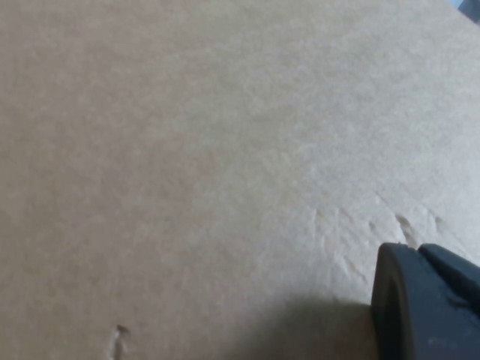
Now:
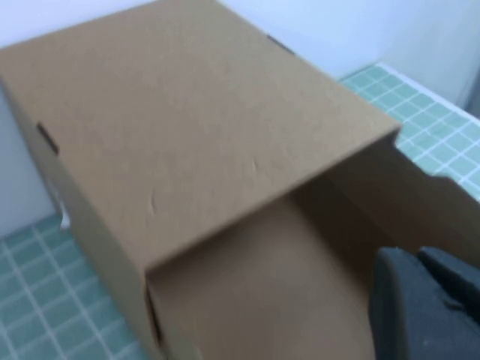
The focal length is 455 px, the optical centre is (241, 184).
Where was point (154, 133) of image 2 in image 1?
[70, 101]
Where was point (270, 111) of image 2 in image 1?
[354, 76]
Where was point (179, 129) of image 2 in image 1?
[143, 96]
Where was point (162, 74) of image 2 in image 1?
out of view
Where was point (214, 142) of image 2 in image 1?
[242, 148]
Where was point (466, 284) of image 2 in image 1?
on the gripper
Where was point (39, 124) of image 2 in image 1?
out of view
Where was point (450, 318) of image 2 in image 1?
on the gripper
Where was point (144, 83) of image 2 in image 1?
out of view
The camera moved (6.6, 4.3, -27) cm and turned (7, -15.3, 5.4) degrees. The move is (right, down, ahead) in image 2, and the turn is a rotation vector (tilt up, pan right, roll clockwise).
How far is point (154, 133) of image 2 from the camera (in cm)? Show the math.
Same point in image 1: (70, 101)
Lens distortion: small
Without the rotation = (70, 101) rotated by (-7, 15.3, -5.4) degrees = (196, 171)
Shift in x = 196 − 154 = 42 px
Pixels from centre = 196 − 241 = -45 px
Depth = (focal length × move right − pixels from centre × move ahead) / shift = (455 × 6.6 − (-45) × (-27)) / 42 = (3003 − 1215) / 42 = 1788 / 42 = 42.6 cm
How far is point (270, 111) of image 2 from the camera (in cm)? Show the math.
Same point in image 1: (354, 76)
Lens distortion: small
Without the rotation = (354, 76) rotated by (-7, 15.3, -5.4) degrees = (481, 108)
Shift in x = 481 − 270 = 211 px
Pixels from centre = 481 − 241 = 240 px
Depth = (focal length × move right − pixels from centre × move ahead) / shift = (455 × 6.6 − 240 × (-27)) / 211 = (3003 − (-6480)) / 211 = 9483 / 211 = 44.9 cm
